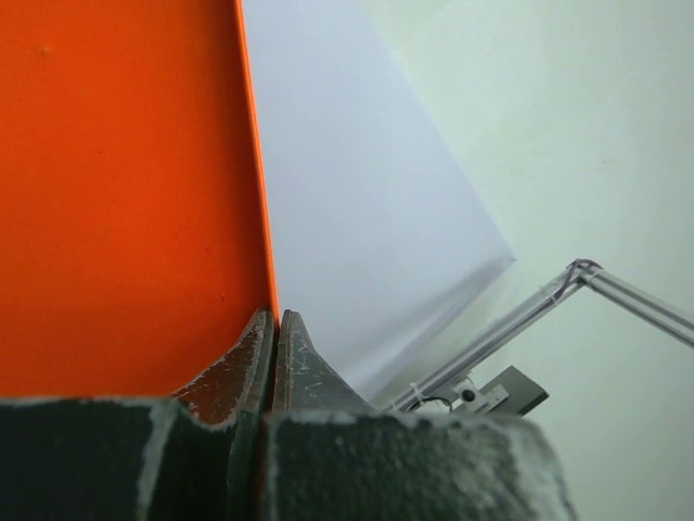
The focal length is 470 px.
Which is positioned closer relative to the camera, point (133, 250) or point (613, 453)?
point (133, 250)

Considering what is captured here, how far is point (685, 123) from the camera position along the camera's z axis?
100.9cm

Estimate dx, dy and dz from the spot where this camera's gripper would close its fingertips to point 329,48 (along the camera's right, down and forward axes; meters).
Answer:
(-0.008, -0.340, 0.562)

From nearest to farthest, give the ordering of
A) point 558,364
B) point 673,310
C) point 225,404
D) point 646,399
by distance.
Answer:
point 225,404 → point 673,310 → point 558,364 → point 646,399

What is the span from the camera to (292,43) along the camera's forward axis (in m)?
0.69

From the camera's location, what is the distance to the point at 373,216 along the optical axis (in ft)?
2.76

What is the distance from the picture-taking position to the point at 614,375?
4.307 ft

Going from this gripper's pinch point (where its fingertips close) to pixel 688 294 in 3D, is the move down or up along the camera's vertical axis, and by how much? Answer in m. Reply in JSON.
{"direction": "down", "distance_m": 0.066}

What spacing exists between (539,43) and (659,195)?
47.3cm

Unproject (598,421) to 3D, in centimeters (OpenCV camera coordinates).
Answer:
(69.9, 45.2, 137.3)

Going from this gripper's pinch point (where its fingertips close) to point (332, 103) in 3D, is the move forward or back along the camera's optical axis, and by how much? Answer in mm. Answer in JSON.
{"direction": "forward", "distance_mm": 594}

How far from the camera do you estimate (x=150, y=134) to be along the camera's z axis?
0.12 metres

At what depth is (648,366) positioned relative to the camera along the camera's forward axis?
52.87 inches

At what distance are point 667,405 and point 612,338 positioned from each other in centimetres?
38.7

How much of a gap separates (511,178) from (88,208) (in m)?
0.91

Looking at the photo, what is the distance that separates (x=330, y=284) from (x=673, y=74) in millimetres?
771

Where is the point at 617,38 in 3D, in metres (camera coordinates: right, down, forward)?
(0.482, -0.398, 0.884)

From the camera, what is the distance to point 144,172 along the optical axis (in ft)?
0.42

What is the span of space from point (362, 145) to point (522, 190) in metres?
0.36

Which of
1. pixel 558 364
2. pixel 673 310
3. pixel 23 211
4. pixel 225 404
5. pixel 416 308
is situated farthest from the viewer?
pixel 558 364

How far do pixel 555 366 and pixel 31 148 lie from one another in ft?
4.26

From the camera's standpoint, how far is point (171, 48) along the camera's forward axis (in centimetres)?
12.1

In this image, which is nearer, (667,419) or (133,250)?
(133,250)

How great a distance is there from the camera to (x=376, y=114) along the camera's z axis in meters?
0.78

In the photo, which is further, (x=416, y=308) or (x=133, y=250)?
(x=416, y=308)

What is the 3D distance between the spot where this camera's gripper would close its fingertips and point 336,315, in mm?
751

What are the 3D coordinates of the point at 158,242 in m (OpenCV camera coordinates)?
(-0.055, -0.005, 0.132)
